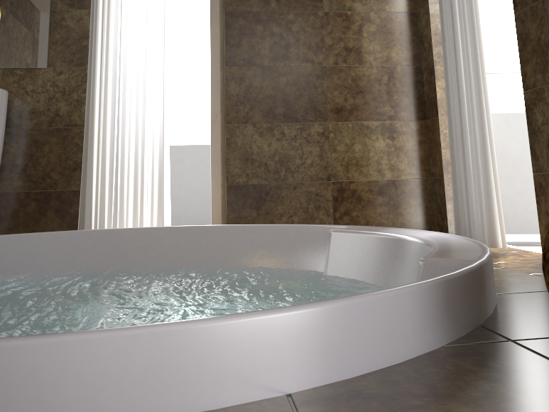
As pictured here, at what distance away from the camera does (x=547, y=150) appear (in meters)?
2.55

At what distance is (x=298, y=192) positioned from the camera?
378 cm

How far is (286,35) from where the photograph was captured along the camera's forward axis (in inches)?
147

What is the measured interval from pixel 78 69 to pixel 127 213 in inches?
35.3

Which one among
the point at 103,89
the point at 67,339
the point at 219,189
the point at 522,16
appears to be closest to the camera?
the point at 67,339

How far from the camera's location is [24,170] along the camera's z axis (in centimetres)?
359

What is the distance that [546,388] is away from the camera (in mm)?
719

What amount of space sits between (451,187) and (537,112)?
3.75 ft

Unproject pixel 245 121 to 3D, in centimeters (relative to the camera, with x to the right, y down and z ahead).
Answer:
(-18, -50, 373)

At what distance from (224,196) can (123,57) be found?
1.04 m

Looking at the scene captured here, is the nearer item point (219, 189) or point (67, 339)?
point (67, 339)

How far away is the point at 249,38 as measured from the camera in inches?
146

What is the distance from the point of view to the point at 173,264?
2279 millimetres

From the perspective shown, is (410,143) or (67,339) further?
(410,143)

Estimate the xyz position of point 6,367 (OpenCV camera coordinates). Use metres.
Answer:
(-0.25, 0.15, 0.64)

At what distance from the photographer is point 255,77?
12.2ft

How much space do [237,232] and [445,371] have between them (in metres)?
1.54

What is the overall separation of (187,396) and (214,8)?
135 inches

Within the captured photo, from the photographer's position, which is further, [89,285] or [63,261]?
[63,261]

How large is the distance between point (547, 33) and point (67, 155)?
2.65 meters

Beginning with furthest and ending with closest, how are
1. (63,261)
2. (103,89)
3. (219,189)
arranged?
(219,189) > (103,89) > (63,261)

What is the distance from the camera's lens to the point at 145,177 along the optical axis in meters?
3.67

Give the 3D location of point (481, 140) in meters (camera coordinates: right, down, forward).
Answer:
(1.01, -0.31, 3.01)
